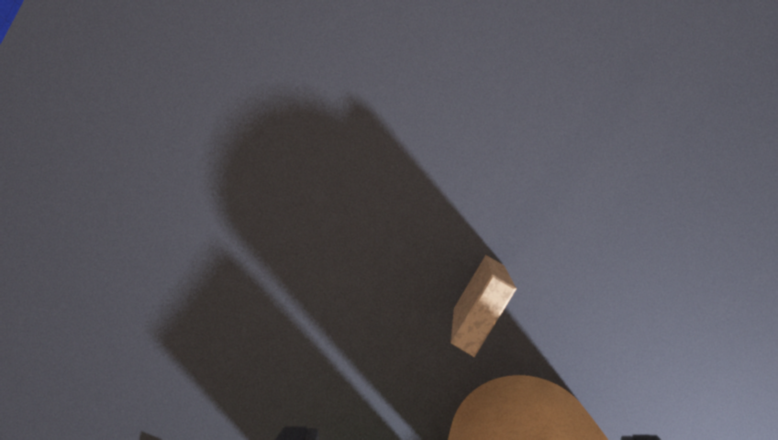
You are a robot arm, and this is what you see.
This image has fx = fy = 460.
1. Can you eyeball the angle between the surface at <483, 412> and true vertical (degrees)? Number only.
3
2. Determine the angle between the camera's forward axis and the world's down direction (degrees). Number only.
10
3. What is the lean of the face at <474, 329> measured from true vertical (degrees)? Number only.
90
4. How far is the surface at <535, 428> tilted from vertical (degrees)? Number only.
2
